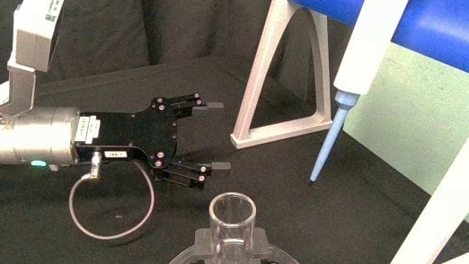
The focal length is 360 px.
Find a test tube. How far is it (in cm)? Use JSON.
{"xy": [233, 209], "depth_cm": 14.7}
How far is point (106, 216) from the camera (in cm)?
40.2
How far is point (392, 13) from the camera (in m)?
0.267
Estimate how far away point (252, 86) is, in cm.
47.3
